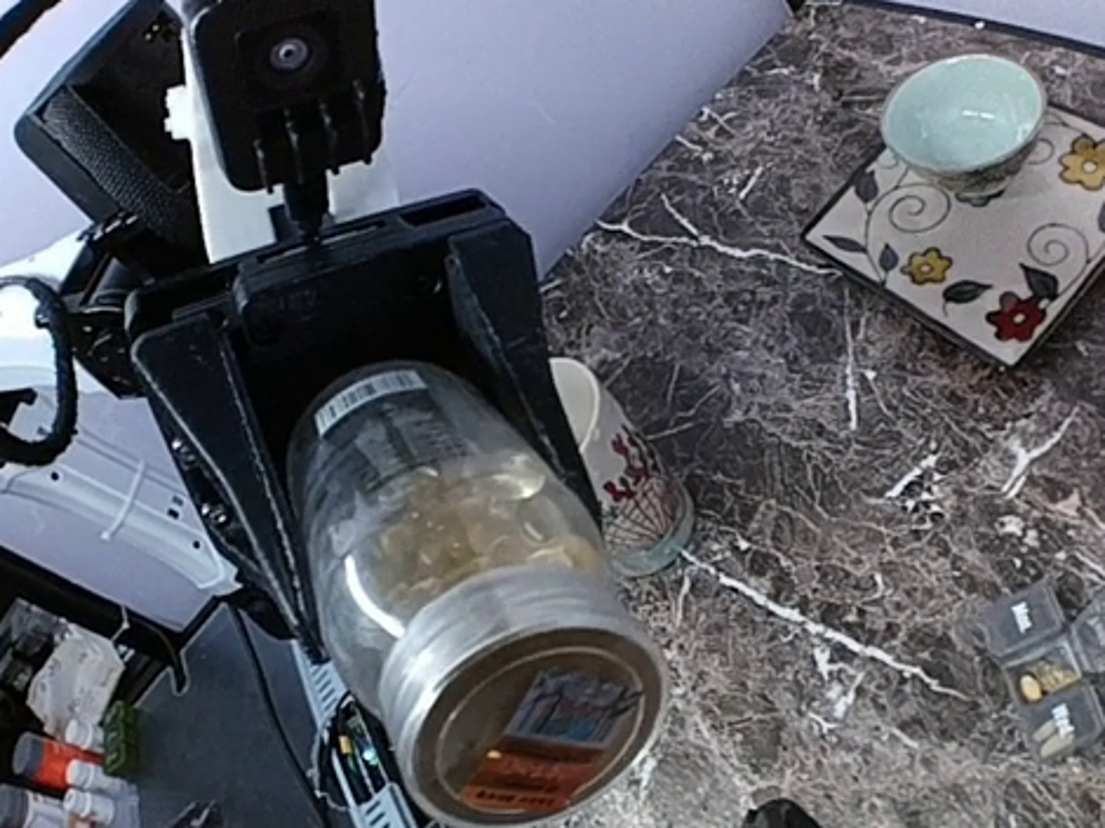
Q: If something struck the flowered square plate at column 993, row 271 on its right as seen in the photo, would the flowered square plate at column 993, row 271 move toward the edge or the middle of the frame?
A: The middle
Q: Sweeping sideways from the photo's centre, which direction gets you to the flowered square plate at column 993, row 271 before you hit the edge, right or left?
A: Right
